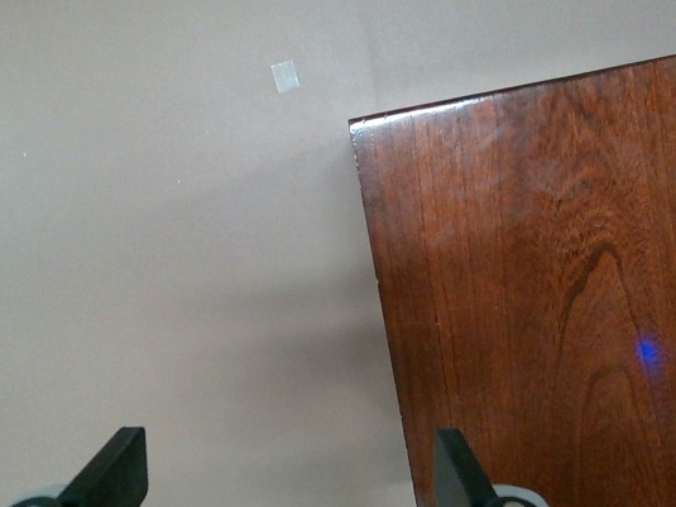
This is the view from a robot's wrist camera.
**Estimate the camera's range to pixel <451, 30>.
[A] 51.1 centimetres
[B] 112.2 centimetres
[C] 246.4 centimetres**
[A] 51.1 centimetres

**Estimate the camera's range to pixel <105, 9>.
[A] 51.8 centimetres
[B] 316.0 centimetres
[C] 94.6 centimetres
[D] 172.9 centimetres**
[A] 51.8 centimetres

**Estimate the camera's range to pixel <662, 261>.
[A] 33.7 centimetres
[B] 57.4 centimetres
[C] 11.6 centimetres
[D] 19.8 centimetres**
[A] 33.7 centimetres

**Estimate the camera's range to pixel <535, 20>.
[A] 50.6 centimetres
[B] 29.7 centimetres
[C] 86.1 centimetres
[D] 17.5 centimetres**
[A] 50.6 centimetres

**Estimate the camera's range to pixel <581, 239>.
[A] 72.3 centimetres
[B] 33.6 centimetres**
[B] 33.6 centimetres

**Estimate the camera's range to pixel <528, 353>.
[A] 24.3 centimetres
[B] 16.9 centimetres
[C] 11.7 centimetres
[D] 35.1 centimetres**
[D] 35.1 centimetres

